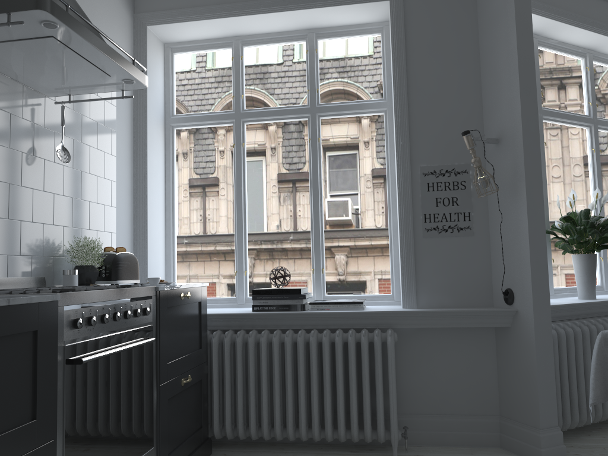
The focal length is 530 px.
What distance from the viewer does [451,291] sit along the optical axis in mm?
3291

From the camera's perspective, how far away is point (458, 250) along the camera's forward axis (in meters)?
3.30

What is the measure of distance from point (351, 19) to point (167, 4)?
1321 millimetres

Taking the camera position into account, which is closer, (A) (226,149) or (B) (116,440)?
(B) (116,440)

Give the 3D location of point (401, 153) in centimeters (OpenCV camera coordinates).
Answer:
(63, -48, 341)

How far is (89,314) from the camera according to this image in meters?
1.99

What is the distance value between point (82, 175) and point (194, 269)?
118cm

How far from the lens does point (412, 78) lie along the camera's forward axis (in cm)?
343

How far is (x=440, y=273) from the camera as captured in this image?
3312 mm

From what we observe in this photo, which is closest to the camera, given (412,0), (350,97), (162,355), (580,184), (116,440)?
(116,440)

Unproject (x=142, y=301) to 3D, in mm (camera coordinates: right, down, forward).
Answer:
(-743, 339, 2417)

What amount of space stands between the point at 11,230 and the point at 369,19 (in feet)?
8.89

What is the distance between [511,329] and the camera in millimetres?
3107

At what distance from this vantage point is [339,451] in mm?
3170

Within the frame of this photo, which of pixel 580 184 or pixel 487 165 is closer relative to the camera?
pixel 487 165

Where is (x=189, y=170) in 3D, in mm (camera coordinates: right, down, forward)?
(-873, -440, 4003)

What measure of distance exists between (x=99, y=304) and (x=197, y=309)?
3.52 feet

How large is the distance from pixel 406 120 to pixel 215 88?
152 centimetres

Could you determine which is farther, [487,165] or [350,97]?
[350,97]

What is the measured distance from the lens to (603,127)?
4.43 m

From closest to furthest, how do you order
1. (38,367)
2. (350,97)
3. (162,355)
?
(38,367) → (162,355) → (350,97)

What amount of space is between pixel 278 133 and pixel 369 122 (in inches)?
26.5

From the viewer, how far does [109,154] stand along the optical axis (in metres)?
3.36
